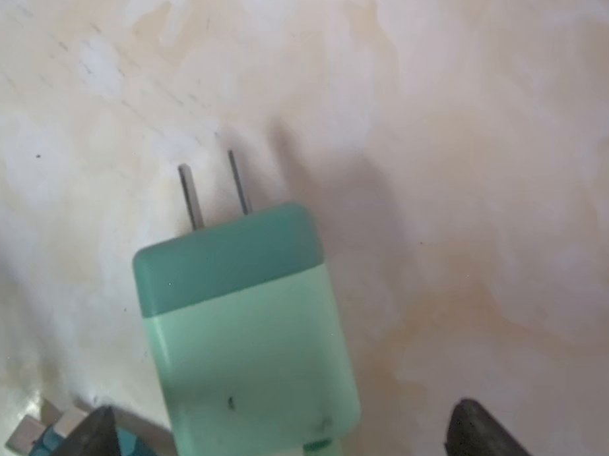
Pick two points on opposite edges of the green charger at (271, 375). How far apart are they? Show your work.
Physical size ≈ 4.0 cm
Endpoints: (165, 402), (349, 356)
Apparent size = √((349 - 165)² + (402 - 356)²) = 190 px
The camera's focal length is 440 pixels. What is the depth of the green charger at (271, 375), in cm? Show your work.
Depth = focal length × physical size / apparent size = 440 × 4.0 / 190 = 9.3 cm
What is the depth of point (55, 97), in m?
0.13
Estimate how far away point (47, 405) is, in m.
0.12
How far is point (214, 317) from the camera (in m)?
0.09
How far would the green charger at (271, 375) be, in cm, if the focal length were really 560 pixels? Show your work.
Depth = focal length × physical size / apparent size = 560 × 4.0 / 190 = 11.8 cm
